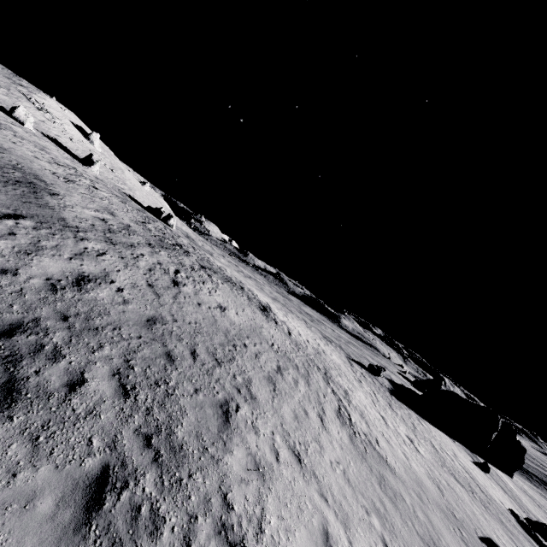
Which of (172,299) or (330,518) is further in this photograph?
(172,299)

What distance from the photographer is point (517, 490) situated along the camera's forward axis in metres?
40.3

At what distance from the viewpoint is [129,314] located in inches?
372

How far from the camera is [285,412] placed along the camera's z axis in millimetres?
10742

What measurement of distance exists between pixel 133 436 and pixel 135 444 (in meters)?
0.20

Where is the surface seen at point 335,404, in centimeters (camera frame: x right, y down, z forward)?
(353, 748, 1560)

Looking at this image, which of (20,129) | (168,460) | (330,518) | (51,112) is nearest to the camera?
(168,460)

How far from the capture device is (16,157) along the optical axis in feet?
52.5

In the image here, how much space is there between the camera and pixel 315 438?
10961 mm

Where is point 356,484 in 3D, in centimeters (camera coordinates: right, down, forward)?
(317, 802, 1041)

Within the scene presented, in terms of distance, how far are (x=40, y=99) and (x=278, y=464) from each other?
72517 millimetres

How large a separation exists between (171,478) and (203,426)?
5.66 ft

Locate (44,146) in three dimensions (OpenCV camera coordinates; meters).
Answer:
(-25.10, -13.94, 30.03)

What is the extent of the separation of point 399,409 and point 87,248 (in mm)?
30026

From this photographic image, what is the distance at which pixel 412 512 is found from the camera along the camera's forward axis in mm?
11633

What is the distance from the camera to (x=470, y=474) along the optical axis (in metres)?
26.5

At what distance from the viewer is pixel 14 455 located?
4.34m

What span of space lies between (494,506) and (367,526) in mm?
23847

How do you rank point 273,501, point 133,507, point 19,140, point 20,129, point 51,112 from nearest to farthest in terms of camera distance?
point 133,507 < point 273,501 < point 19,140 < point 20,129 < point 51,112

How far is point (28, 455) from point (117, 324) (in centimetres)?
446

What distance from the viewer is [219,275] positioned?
2461cm

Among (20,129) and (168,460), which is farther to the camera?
(20,129)

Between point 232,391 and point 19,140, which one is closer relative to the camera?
point 232,391
